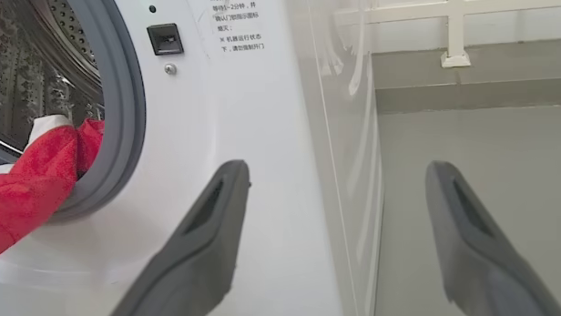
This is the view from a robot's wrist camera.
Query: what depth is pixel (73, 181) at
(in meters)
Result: 0.431 m.
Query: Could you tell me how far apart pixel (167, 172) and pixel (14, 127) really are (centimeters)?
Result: 25.2 cm.
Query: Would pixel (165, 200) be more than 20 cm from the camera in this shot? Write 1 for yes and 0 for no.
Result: 1
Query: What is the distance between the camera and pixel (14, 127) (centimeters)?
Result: 52.6 cm.
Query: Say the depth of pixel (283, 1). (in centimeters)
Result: 26.7 cm.
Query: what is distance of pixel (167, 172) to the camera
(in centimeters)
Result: 38.4 cm.
